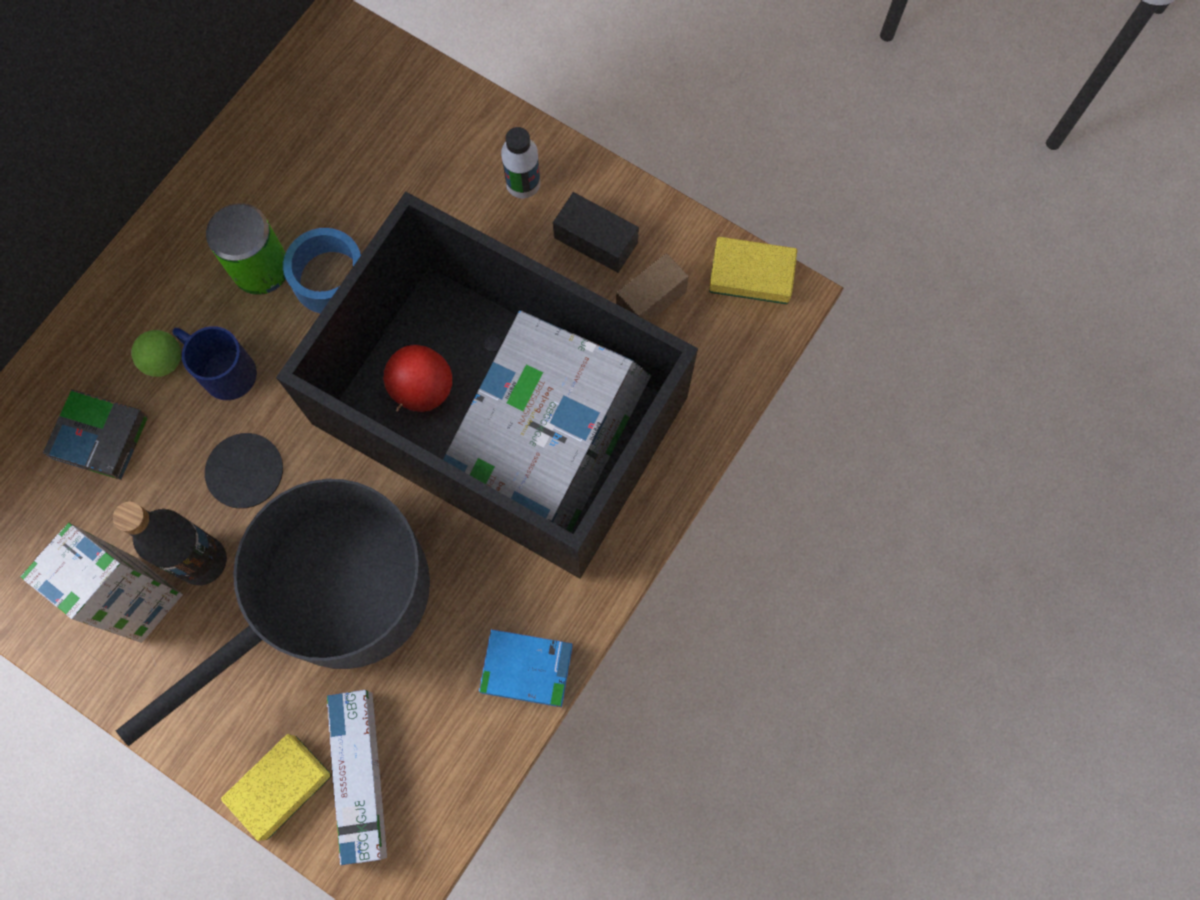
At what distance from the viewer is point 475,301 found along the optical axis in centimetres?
151.3

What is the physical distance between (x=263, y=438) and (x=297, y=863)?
494 mm

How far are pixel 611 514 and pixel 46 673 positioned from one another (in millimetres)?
676

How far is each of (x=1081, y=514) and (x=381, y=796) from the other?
1.325 meters

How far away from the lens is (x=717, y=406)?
147.7 centimetres

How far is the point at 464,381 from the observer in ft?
4.866

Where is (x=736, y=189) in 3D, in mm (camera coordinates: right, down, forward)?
(255, -486, 2247)

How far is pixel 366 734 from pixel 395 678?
80 mm

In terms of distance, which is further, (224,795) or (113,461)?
(113,461)

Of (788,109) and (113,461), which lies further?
(788,109)

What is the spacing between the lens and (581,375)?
1338mm

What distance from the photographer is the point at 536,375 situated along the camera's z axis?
1360 millimetres

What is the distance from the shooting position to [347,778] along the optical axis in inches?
51.79

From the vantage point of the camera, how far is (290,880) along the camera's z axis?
1909 mm

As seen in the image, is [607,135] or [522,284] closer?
[522,284]

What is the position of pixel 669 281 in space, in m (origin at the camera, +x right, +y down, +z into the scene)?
(0.085, -0.205, 1.468)

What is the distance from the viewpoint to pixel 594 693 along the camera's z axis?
6.529ft
